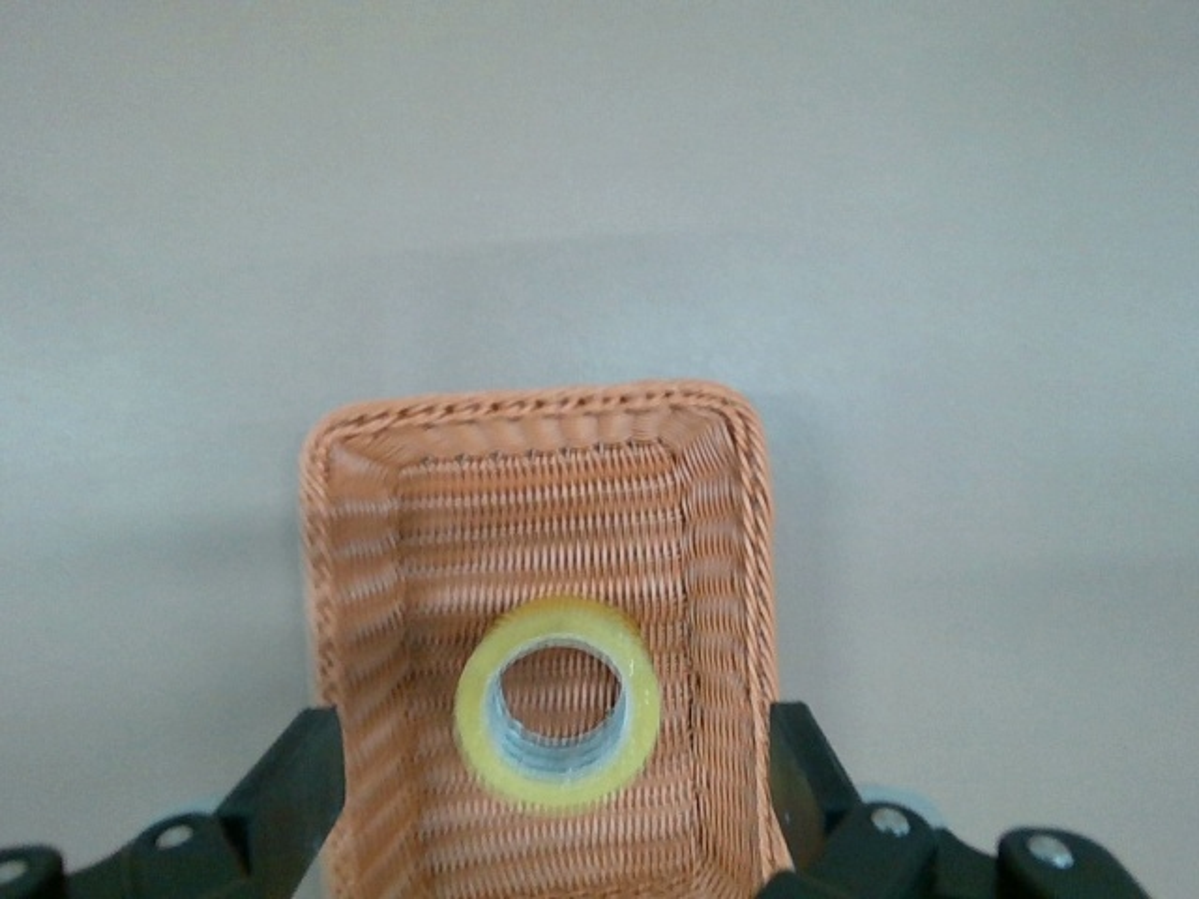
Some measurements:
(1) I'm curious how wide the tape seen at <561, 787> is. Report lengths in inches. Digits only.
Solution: 4.6
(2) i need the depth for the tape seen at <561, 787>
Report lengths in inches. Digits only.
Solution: 15.8
